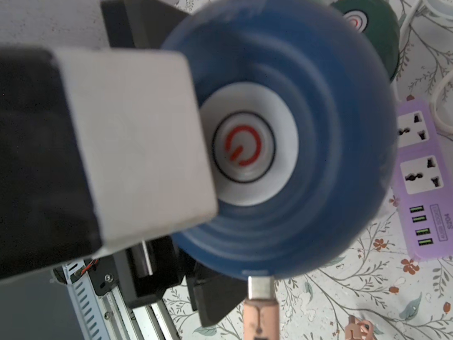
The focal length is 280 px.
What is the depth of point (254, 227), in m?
0.076
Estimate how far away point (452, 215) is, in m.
0.270
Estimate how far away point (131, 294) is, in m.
0.117
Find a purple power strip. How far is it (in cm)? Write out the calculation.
Pixel: (430, 209)
Endpoints: (405, 103), (442, 257)
Span in the image = √((442 - 405)² + (257 - 103)²) = 158 px
Physical span ≈ 15.7 cm
Depth = focal length × physical span / span in the image = 280 × 15.7 / 158 = 27.8 cm
